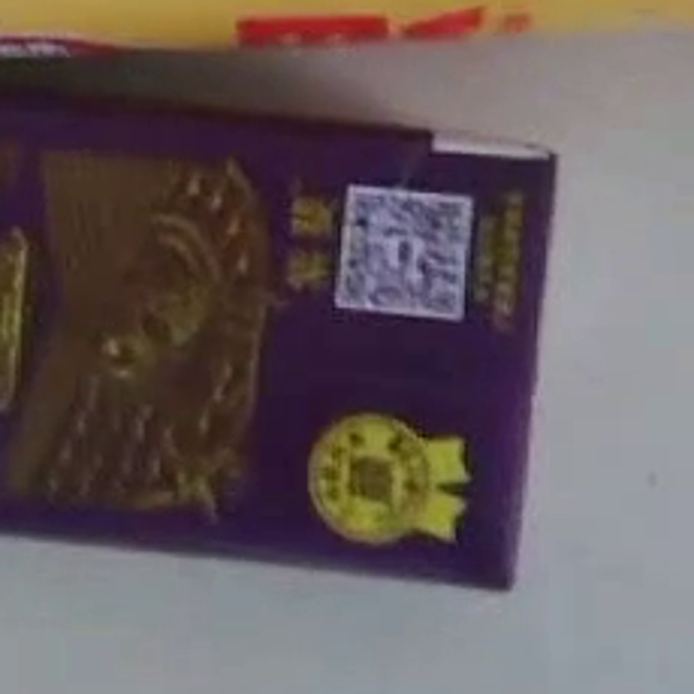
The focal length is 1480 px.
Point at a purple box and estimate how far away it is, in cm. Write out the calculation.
Pixel: (79, 321)
Endpoints: (133, 543), (182, 111)
Size in pixels = √((182 - 133)² + (543 - 111)²) = 435 px
True size ≈ 4.7 cm
Distance = focal length · true size / size in pixels = 1480 · 4.7 / 435 = 16.0 cm
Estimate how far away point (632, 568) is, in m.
0.191
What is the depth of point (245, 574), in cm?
19.5
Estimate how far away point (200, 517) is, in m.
0.160
